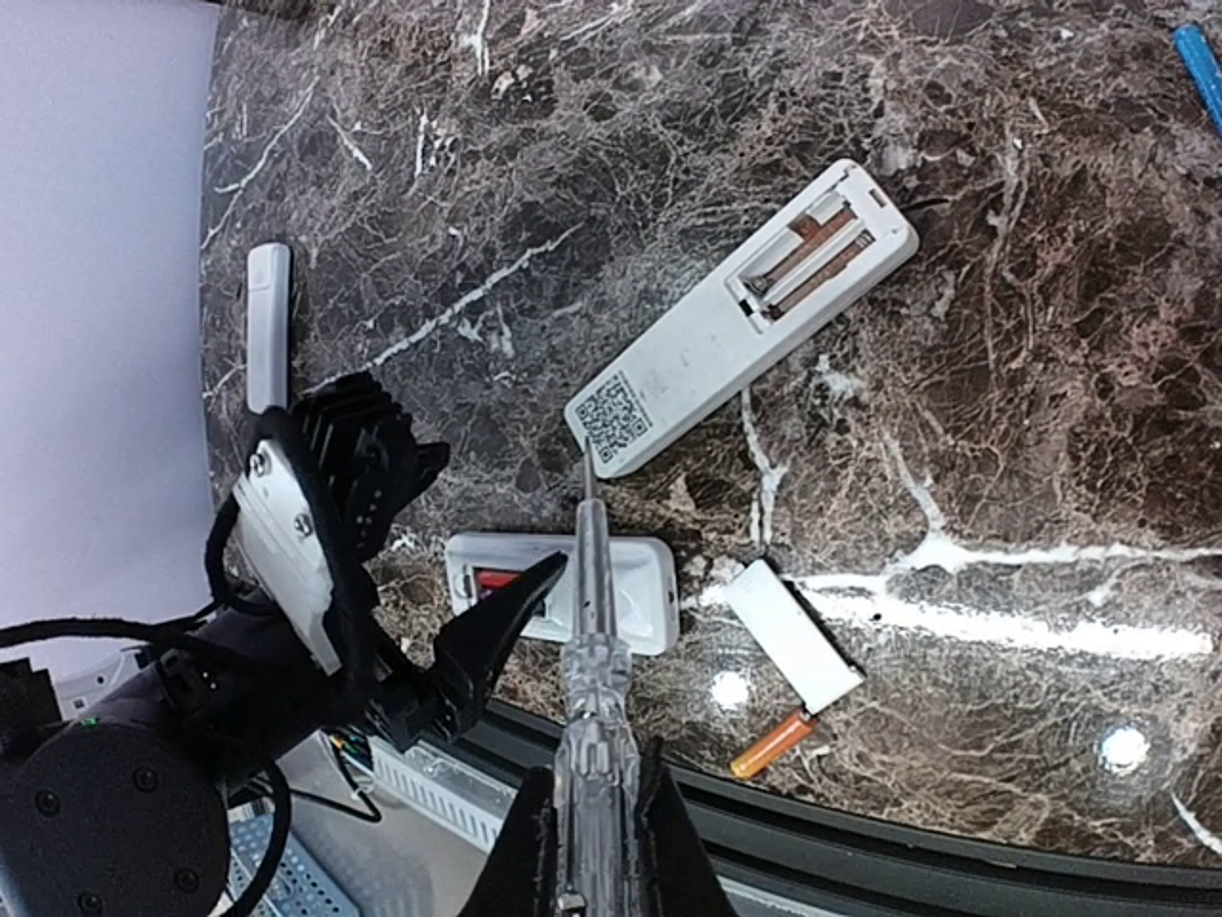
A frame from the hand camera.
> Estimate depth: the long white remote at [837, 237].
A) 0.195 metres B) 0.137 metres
A
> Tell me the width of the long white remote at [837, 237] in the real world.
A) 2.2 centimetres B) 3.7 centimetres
B
